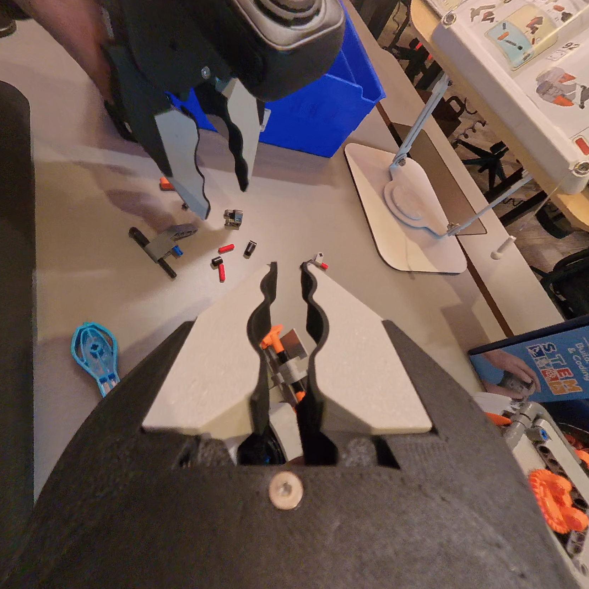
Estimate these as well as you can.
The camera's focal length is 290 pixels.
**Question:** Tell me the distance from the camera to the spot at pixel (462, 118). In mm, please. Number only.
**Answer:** 2350

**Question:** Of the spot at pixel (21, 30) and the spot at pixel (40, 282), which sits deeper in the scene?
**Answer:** spot at pixel (21, 30)

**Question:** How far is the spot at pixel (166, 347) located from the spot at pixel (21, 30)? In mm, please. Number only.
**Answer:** 430

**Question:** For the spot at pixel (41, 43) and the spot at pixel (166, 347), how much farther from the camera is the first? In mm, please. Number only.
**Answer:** 209

